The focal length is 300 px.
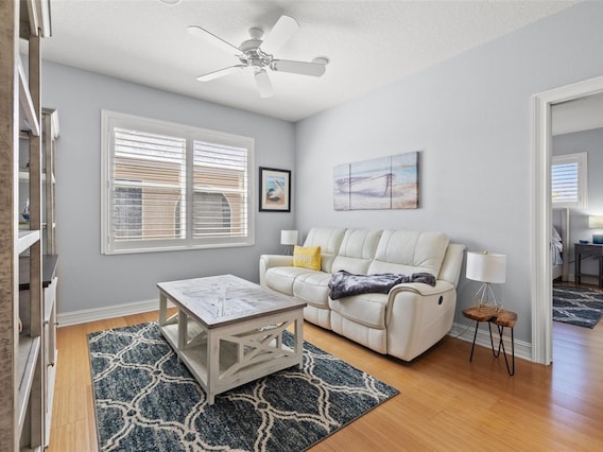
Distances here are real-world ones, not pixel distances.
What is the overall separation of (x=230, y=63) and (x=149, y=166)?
5.12ft

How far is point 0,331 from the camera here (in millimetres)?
536

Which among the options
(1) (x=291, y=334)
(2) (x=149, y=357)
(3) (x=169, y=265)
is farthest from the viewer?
(3) (x=169, y=265)

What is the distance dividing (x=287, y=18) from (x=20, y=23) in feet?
4.74

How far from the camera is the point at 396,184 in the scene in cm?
351

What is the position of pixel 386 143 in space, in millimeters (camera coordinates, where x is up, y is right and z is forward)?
(986, 1017, 3645)

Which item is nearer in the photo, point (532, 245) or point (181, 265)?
point (532, 245)

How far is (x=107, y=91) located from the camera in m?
3.32

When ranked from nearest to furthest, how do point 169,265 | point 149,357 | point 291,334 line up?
1. point 149,357
2. point 291,334
3. point 169,265

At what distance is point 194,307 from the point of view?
2121mm

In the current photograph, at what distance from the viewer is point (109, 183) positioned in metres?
3.36

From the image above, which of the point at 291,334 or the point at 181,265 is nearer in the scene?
the point at 291,334

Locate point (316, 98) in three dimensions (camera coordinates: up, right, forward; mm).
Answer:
(1705, 199, 4027)

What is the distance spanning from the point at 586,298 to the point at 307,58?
16.2ft

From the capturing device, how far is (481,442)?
5.25ft

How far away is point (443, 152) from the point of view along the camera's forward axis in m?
3.13

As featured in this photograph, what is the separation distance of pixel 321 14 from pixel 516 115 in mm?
1835

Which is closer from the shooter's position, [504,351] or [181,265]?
[504,351]

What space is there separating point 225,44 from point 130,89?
1903 mm

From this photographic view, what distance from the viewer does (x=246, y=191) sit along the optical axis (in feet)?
14.8

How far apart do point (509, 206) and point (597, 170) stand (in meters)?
4.26

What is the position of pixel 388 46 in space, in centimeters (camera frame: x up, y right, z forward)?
(165, 79, 279)

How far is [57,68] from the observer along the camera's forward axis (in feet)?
9.94
